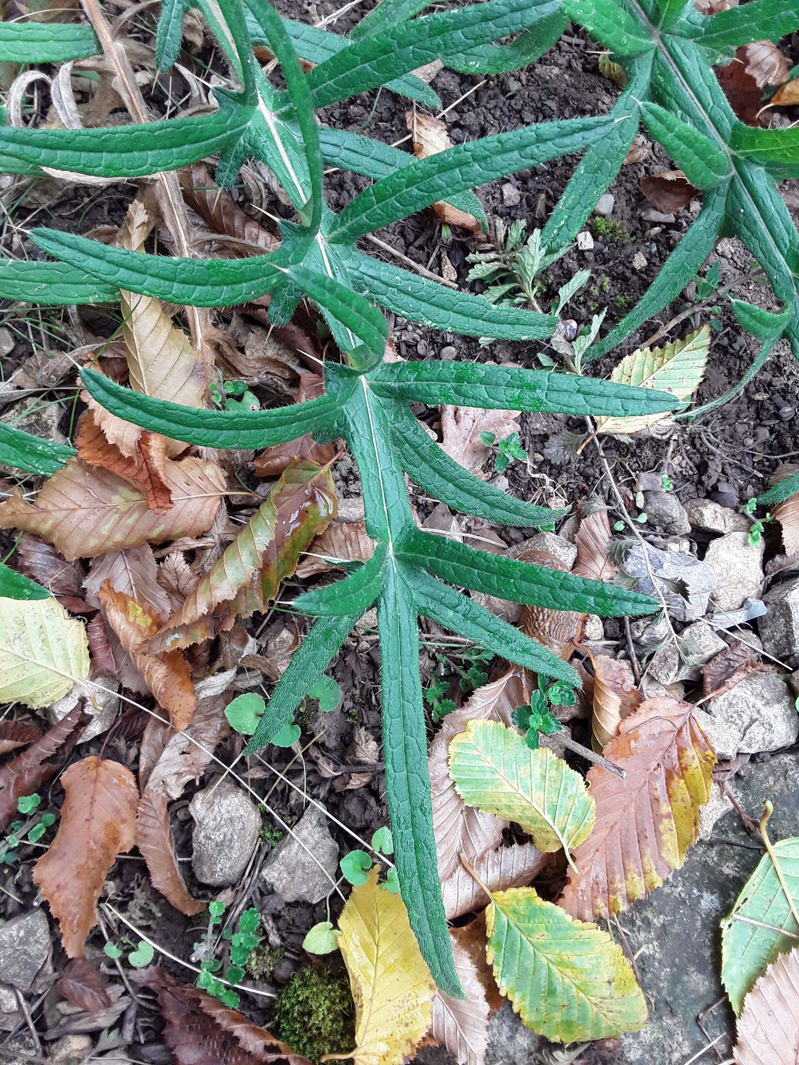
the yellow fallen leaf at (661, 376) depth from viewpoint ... 38.5 centimetres.
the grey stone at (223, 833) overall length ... 4.1 centimetres.
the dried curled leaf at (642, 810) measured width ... 4.7 centimetres.
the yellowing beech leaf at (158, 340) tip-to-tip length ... 9.7 centimetres.
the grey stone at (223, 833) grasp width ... 2.4 centimetres.
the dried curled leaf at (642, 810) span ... 9.3 centimetres.
